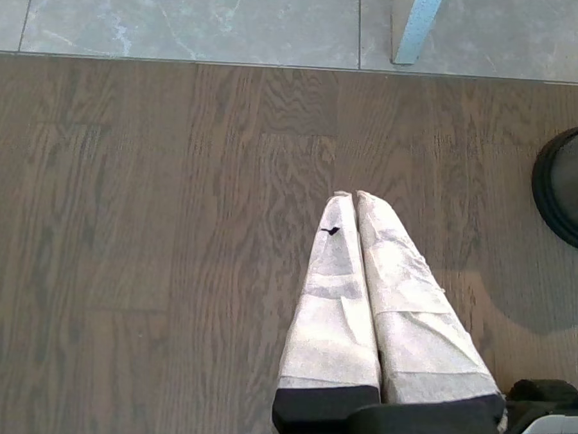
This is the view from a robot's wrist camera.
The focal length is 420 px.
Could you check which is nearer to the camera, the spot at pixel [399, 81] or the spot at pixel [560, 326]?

The spot at pixel [560, 326]

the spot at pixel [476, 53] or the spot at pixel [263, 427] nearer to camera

The spot at pixel [263, 427]

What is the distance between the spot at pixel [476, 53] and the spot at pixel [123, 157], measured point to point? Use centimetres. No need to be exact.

Approximately 68 cm

